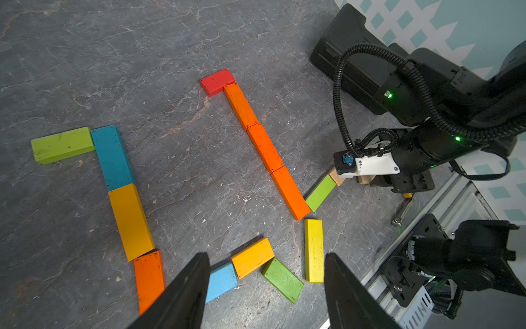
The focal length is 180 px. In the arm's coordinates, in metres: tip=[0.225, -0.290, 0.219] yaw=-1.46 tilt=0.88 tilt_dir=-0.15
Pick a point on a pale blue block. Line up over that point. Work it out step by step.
Pale blue block: pixel (222, 283)
Going straight down, the gripper lands at: (224, 245)
Error right in the image ≈ -0.002 m
Error up in the image ≈ -0.044 m
Image right, in the arm's axes = (cos(yaw), sin(yaw)) = (cos(-1.46), sin(-1.46)) = (0.111, -0.994)
Image up, in the arm's axes = (-sin(yaw), cos(yaw)) = (0.994, 0.111)
Move = error right · image right + error up · image up = -0.002 · (0.111, -0.994) + (-0.044) · (0.994, 0.111) = (-0.044, -0.003) m
Target = tip + move = (0.225, -0.290) + (-0.044, -0.003) = (0.181, -0.293) m
Distance to move = √((-0.044)² + (-0.003)²) = 0.044 m
Lined up to begin with (within 0.02 m)? 0.044 ≥ 0.02, so no
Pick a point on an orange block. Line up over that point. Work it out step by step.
Orange block: pixel (282, 177)
Going straight down, the gripper lands at: (224, 245)
Error right in the image ≈ 0.092 m
Error up in the image ≈ 0.102 m
Image right, in the arm's axes = (cos(yaw), sin(yaw)) = (cos(-1.46), sin(-1.46)) = (0.111, -0.994)
Image up, in the arm's axes = (-sin(yaw), cos(yaw)) = (0.994, 0.111)
Move = error right · image right + error up · image up = 0.092 · (0.111, -0.994) + 0.102 · (0.994, 0.111) = (0.112, -0.080) m
Target = tip + move = (0.225, -0.290) + (0.112, -0.080) = (0.337, -0.370) m
Distance to move = √(0.112² + (-0.080)²) = 0.138 m
Lined up to begin with (within 0.02 m)? 0.138 ≥ 0.02, so no
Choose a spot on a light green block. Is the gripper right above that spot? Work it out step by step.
Light green block: pixel (63, 145)
Going straight down, the gripper lands at: (224, 245)
Error right in the image ≈ -0.223 m
Error up in the image ≈ 0.118 m
Image right, in the arm's axes = (cos(yaw), sin(yaw)) = (cos(-1.46), sin(-1.46)) = (0.111, -0.994)
Image up, in the arm's axes = (-sin(yaw), cos(yaw)) = (0.994, 0.111)
Move = error right · image right + error up · image up = -0.223 · (0.111, -0.994) + 0.118 · (0.994, 0.111) = (0.093, 0.235) m
Target = tip + move = (0.225, -0.290) + (0.093, 0.235) = (0.318, -0.055) m
Distance to move = √(0.093² + 0.235²) = 0.253 m
Lined up (within 0.02 m)? 0.253 ≥ 0.02, so no
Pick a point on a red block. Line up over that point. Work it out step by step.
Red block: pixel (212, 84)
Going straight down, the gripper lands at: (224, 245)
Error right in the image ≈ -0.042 m
Error up in the image ≈ 0.260 m
Image right, in the arm's axes = (cos(yaw), sin(yaw)) = (cos(-1.46), sin(-1.46)) = (0.111, -0.994)
Image up, in the arm's axes = (-sin(yaw), cos(yaw)) = (0.994, 0.111)
Move = error right · image right + error up · image up = -0.042 · (0.111, -0.994) + 0.260 · (0.994, 0.111) = (0.254, 0.071) m
Target = tip + move = (0.225, -0.290) + (0.254, 0.071) = (0.479, -0.219) m
Distance to move = √(0.254² + 0.071²) = 0.264 m
Lined up to begin with (within 0.02 m)? 0.264 ≥ 0.02, so no
